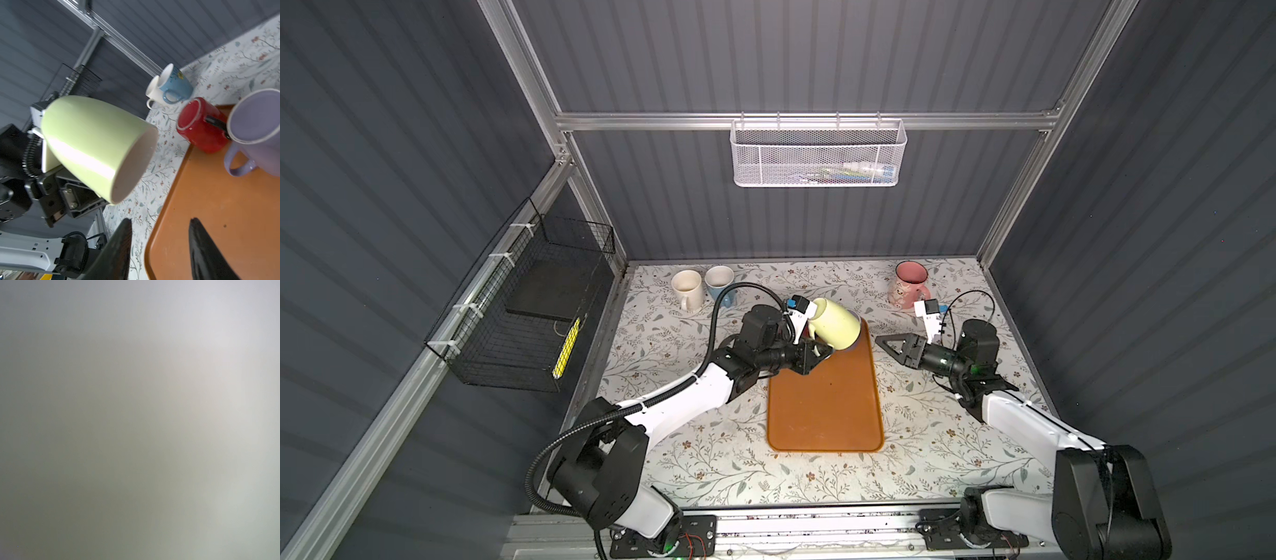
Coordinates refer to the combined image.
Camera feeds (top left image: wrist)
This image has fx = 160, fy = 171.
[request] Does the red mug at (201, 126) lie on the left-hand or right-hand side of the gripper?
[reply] right
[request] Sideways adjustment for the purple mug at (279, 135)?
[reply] 12.5 centimeters right
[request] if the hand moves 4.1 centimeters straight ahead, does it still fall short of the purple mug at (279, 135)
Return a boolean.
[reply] true
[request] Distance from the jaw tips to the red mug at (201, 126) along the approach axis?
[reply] 20.5 centimeters
